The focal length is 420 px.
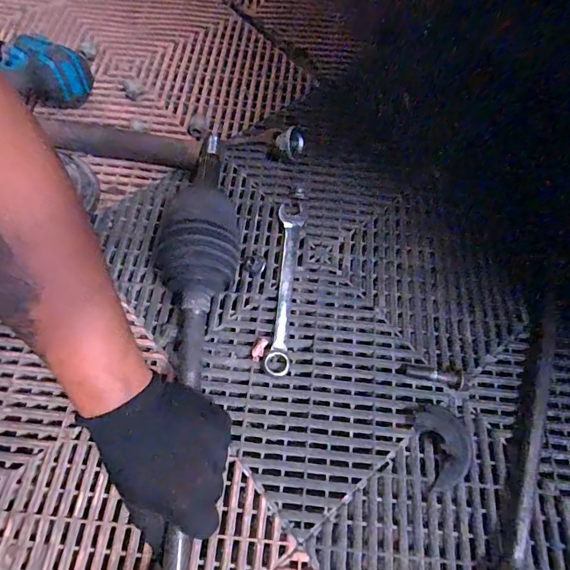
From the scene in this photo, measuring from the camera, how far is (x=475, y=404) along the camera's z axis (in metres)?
0.414

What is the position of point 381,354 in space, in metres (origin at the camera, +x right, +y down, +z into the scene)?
(0.098, 0.071, 0.427)

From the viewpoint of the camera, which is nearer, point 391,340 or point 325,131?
point 391,340

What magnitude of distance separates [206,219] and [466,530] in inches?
15.96

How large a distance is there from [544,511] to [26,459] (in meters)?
0.464

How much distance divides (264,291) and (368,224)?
0.498 ft

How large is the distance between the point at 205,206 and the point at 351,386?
0.266 m

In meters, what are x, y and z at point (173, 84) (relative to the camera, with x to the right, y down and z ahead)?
(-0.154, -0.276, 0.578)

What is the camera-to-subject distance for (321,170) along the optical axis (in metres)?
0.529

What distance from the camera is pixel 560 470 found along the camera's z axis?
38.7cm

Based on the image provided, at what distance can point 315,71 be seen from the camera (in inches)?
23.74

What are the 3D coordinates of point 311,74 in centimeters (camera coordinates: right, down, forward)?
(3.8, -30.0, 59.8)

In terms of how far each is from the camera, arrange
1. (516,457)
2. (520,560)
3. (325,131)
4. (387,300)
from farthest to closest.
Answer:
1. (325,131)
2. (387,300)
3. (516,457)
4. (520,560)

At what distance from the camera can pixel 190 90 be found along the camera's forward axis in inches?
22.91

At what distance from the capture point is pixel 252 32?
25.03 inches

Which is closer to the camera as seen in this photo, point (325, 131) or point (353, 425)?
point (353, 425)

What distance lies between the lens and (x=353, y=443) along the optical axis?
393 millimetres

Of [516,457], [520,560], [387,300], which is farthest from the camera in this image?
[387,300]

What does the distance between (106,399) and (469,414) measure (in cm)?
32.9

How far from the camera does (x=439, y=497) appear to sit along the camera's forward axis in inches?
14.74

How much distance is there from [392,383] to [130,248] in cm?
32.0

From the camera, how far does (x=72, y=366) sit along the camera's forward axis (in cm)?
27.4
